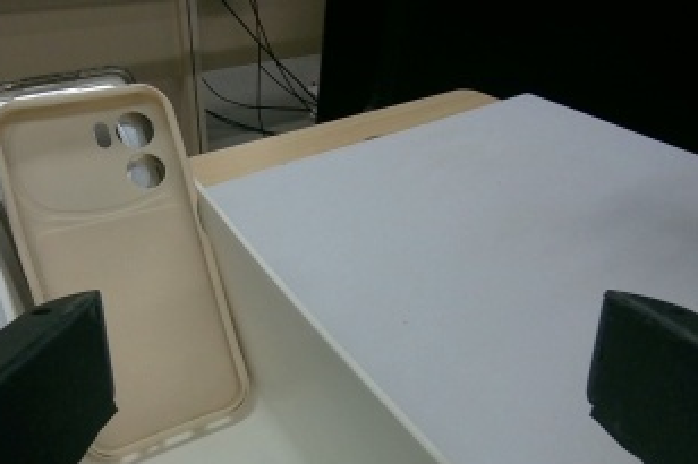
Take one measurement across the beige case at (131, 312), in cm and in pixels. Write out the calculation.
True span ≈ 17.2 cm
Opposite edges: (71, 92), (167, 441)
Span in the image = √((167 - 71)² + (441 - 92)²) = 362 px
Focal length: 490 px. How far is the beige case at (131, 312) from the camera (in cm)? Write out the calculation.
Distance from the camera = focal length · true span / span in the image = 490 · 17.2 / 362 = 23.3 cm
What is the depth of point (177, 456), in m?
0.234
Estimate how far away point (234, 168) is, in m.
0.507
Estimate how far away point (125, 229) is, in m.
0.241
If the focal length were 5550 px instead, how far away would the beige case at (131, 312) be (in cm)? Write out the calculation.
Distance from the camera = focal length · true span / span in the image = 5550 · 17.2 / 362 = 263.7 cm
